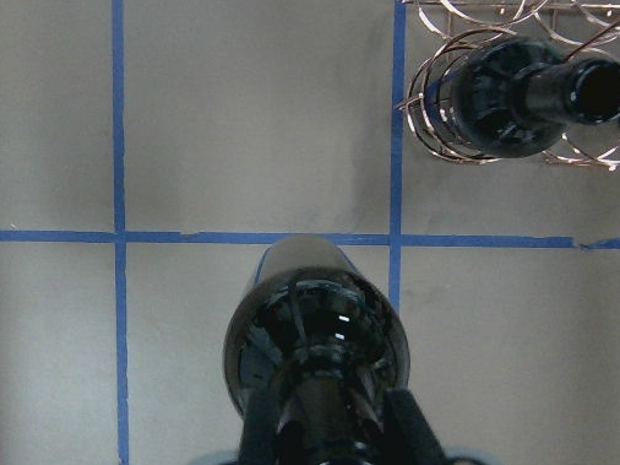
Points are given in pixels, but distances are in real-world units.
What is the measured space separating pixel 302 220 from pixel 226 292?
0.094 m

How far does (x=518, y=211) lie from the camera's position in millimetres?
496

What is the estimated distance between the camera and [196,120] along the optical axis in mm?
488

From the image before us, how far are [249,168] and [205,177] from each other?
4.0 cm

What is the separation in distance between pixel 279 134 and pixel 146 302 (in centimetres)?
19.2

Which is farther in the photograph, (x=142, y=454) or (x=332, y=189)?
(x=142, y=454)

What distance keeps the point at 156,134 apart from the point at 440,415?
0.356 meters

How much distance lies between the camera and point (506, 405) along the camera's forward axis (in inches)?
20.38

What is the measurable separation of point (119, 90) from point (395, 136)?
0.243m

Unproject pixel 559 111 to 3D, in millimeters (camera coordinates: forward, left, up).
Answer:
(251, -110, 54)

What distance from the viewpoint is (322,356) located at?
0.186 m

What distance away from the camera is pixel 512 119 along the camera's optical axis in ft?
1.024

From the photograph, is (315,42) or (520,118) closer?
(520,118)

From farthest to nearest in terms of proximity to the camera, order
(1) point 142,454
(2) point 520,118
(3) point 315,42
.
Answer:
1. (1) point 142,454
2. (3) point 315,42
3. (2) point 520,118

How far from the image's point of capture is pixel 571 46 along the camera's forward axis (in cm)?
47.8

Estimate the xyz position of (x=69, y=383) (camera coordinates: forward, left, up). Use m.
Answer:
(0.519, 0.221, -0.139)

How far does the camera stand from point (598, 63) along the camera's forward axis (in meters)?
0.234

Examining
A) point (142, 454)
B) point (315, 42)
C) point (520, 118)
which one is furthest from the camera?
point (142, 454)

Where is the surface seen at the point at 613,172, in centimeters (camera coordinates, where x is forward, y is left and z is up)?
(49.1, -26.0, 5.2)

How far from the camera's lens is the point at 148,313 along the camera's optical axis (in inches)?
20.08

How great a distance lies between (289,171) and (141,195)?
5.25 inches

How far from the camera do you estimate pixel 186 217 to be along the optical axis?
499 mm

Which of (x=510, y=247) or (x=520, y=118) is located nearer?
(x=520, y=118)
